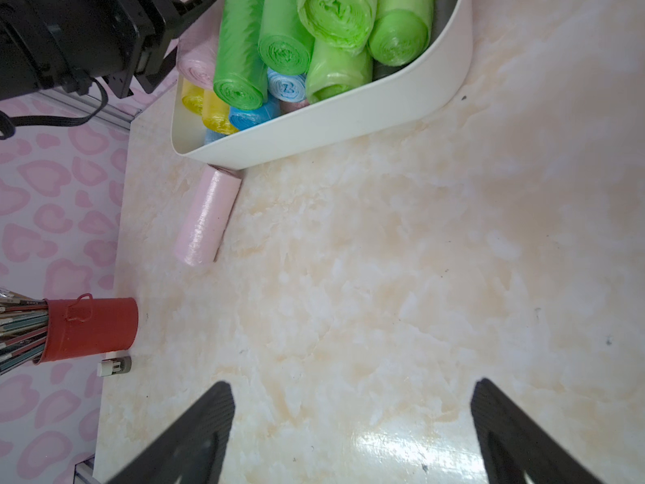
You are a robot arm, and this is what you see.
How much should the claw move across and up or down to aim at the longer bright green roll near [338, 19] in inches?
left by 0.3, up by 5.2
